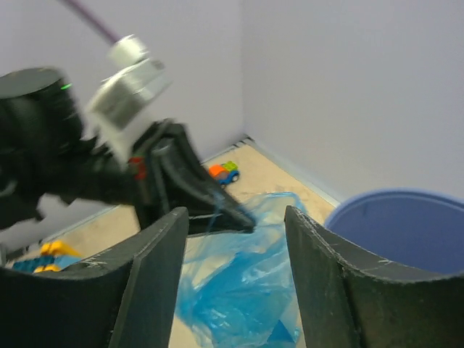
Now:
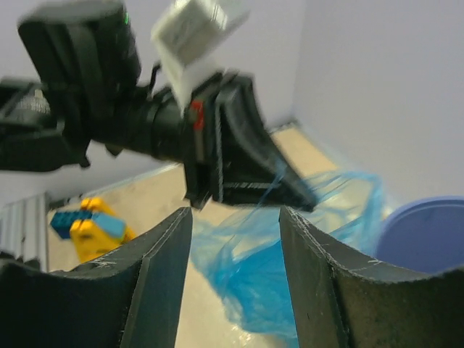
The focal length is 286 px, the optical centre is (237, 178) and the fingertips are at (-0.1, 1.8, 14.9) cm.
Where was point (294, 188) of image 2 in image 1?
[234, 214]
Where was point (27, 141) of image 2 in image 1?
out of view
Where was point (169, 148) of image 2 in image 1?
[118, 195]
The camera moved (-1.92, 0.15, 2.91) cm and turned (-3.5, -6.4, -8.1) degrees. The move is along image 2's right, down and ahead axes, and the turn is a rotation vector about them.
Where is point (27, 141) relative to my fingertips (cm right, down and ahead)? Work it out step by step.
Match in image 1: out of view, so can't triangulate
Estimated depth ≈ 22.3 cm
Right of the camera ≈ -16.7 cm
Down from the camera ≈ -3.0 cm
From the fingertips = (right, down, depth) − fingertips = (-16.7, -3.0, 22.3) − (-0.1, 1.8, 14.9) = (-16.6, -4.8, 7.4) cm
Is that point where the fingertips would close? no
